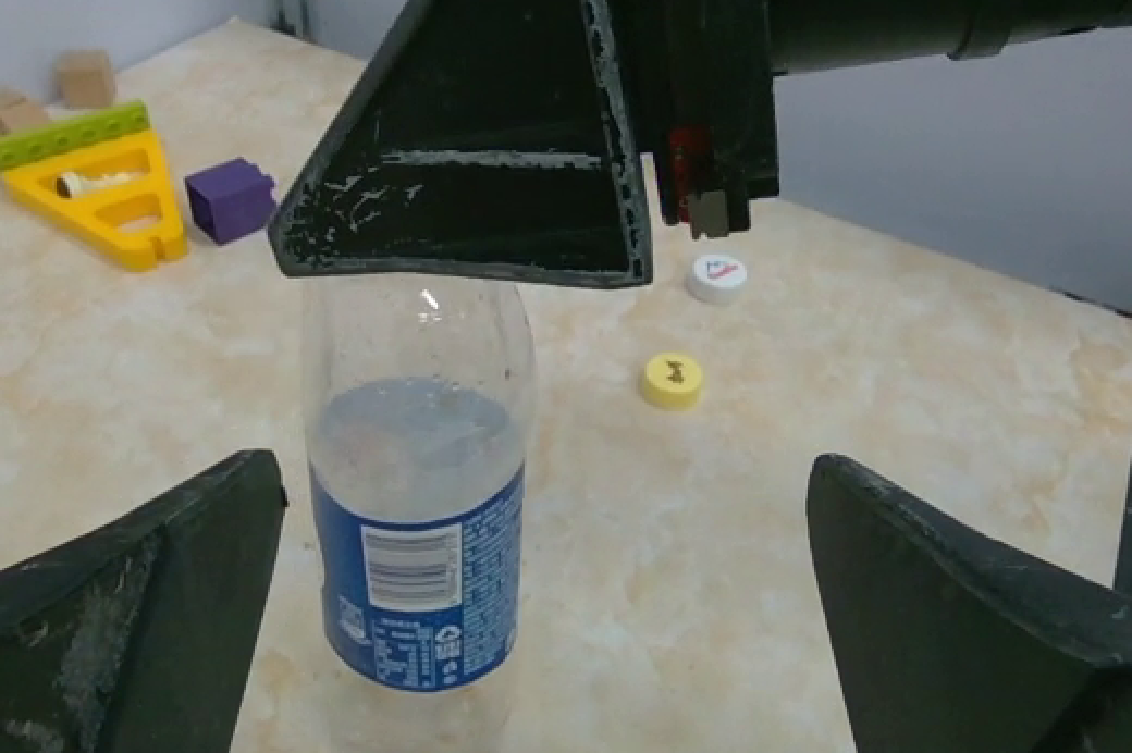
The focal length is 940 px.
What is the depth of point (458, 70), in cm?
16.3
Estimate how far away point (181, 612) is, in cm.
11.0
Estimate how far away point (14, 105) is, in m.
0.611
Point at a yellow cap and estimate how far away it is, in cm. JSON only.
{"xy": [667, 379], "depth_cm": 46.9}
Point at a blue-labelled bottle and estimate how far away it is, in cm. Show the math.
Position in the image: (419, 492)
Endpoints: (316, 523), (521, 523)
Apparent size = 521 - 316 = 205 px
Actual size ~ 5.1 cm
Distance = focal length * actual size / apparent size = 940 * 5.1 / 205 = 23.4 cm
